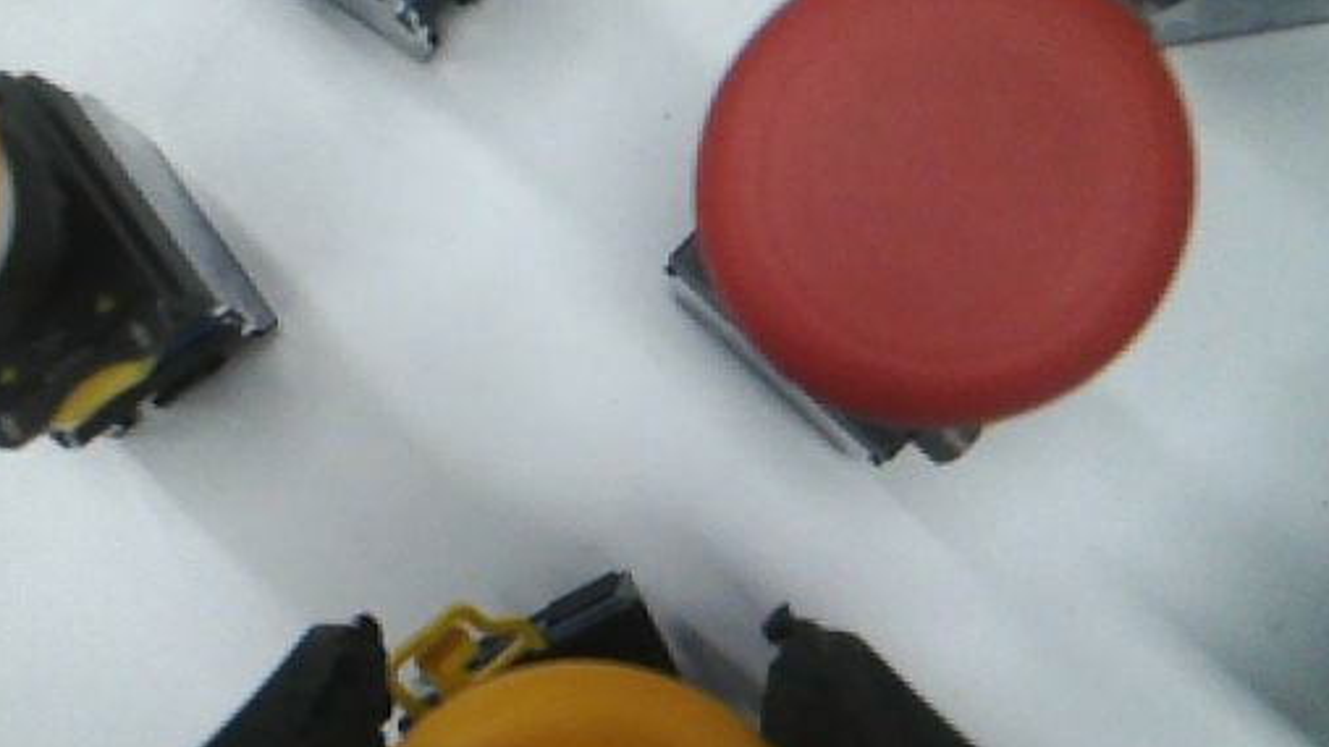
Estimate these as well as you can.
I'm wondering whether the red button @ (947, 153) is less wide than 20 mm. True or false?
False.
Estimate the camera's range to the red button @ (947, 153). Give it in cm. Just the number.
10.0
